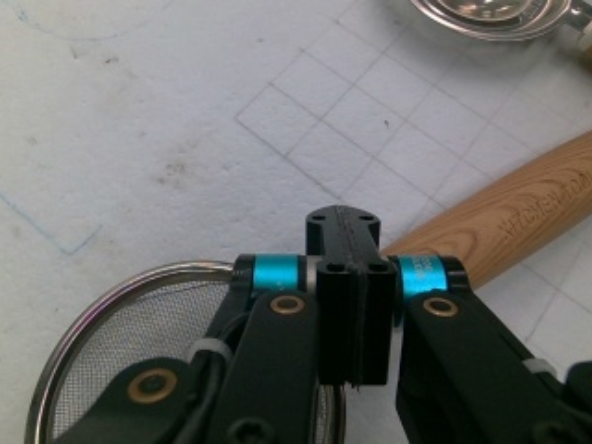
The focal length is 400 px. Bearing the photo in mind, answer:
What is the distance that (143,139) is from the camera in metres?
0.141

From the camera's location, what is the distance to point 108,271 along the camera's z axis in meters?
0.125

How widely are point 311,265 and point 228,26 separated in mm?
119

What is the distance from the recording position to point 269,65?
15.2cm

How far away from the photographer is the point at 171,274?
0.113m

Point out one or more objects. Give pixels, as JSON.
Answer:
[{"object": "fine mesh strainer", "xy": [124, 341]}]

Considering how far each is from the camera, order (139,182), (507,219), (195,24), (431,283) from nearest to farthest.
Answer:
(431,283)
(507,219)
(139,182)
(195,24)

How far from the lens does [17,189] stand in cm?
13.4

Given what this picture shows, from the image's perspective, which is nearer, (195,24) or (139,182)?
(139,182)

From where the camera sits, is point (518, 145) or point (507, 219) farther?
point (518, 145)

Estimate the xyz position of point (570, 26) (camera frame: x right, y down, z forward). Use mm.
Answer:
(111, -79, 159)

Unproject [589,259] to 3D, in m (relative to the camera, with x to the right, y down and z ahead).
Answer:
(0.095, 0.012, 0.128)

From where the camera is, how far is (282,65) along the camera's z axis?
0.152 meters

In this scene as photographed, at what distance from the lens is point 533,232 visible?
4.34 inches

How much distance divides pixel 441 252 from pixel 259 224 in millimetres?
56

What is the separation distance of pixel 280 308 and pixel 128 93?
11.6cm

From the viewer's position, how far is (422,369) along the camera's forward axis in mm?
61

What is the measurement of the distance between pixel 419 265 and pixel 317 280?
0.066 feet
